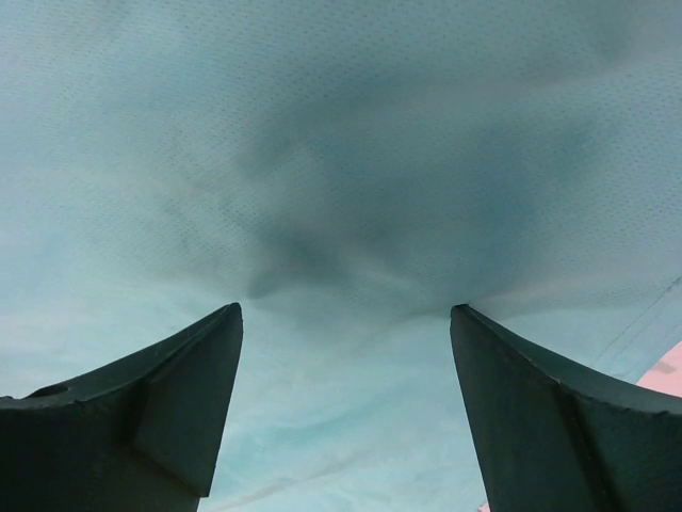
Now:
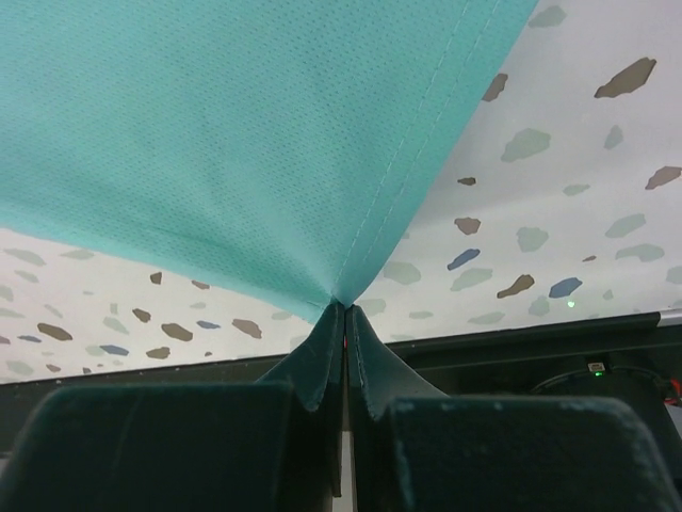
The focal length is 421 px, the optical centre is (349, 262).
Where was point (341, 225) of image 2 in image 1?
out of view
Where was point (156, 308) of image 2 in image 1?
out of view
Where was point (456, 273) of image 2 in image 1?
out of view
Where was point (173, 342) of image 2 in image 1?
out of view
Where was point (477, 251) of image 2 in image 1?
out of view
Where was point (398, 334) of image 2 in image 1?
out of view
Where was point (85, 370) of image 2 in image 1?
out of view
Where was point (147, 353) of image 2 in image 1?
out of view
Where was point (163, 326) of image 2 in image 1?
out of view
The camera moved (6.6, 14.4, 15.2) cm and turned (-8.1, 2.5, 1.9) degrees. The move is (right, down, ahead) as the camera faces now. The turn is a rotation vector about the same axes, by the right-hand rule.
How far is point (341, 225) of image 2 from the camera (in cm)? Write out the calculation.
Match in image 1: out of view, so can't triangulate
Depth ≈ 15.6 cm
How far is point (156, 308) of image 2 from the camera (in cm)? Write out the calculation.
Match in image 1: out of view, so can't triangulate
Depth ≈ 21.2 cm
